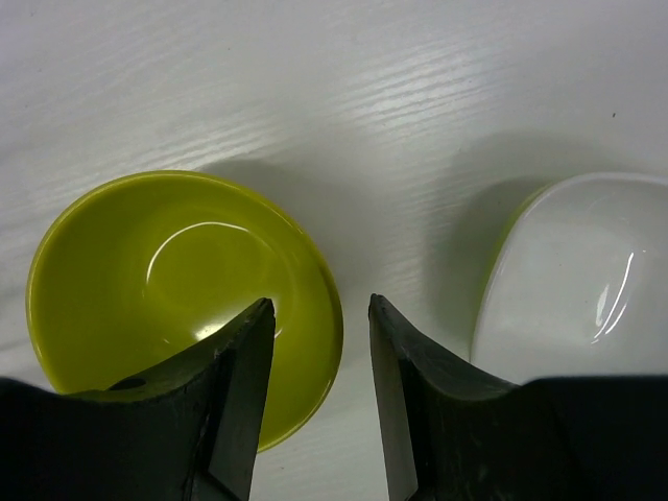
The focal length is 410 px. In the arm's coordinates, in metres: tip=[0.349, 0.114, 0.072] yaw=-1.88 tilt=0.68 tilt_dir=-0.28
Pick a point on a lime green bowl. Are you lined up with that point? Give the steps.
Lime green bowl: pixel (161, 255)
Where the gripper would land if lowered vertically: (322, 302)
Gap right in the image ≈ -0.073 m
Gap up in the image ≈ 0.014 m
Image right, in the arm's axes = (cos(yaw), sin(yaw)) = (cos(-1.88), sin(-1.88)) = (-0.304, -0.953)
Image up, in the arm's axes = (-sin(yaw), cos(yaw)) = (0.953, -0.304)
Move = gap right × image right + gap up × image up = -0.073 × (-0.304, -0.953) + 0.014 × (0.953, -0.304) = (0.036, 0.065) m
Goal = tip + move = (0.349, 0.114) + (0.036, 0.065) = (0.385, 0.179) m
Length of the move = √(0.036² + 0.065²) = 0.074 m
Lined up (within 0.02 m)? 0.074 ≥ 0.02, so no
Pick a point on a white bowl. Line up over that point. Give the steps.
White bowl: pixel (576, 300)
Where the gripper would land if lowered vertically: (322, 302)
Gap right in the image ≈ 0.115 m
Gap up in the image ≈ -0.011 m
Image right, in the arm's axes = (cos(yaw), sin(yaw)) = (cos(-1.88), sin(-1.88)) = (-0.304, -0.953)
Image up, in the arm's axes = (-sin(yaw), cos(yaw)) = (0.953, -0.304)
Move = gap right × image right + gap up × image up = 0.115 × (-0.304, -0.953) + (-0.011) × (0.953, -0.304) = (-0.045, -0.106) m
Goal = tip + move = (0.349, 0.114) + (-0.045, -0.106) = (0.304, 0.008) m
Length of the move = √((-0.045)² + (-0.106)²) = 0.115 m
Lined up to begin with (within 0.02 m)? 0.115 ≥ 0.02, so no
